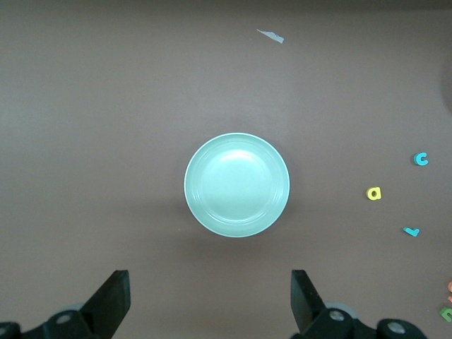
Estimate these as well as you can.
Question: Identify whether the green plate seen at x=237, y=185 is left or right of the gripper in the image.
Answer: Right

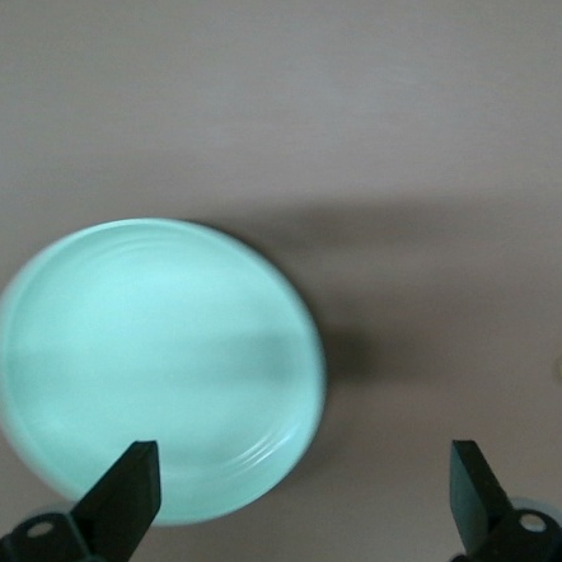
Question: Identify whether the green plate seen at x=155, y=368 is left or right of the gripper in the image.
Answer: Left

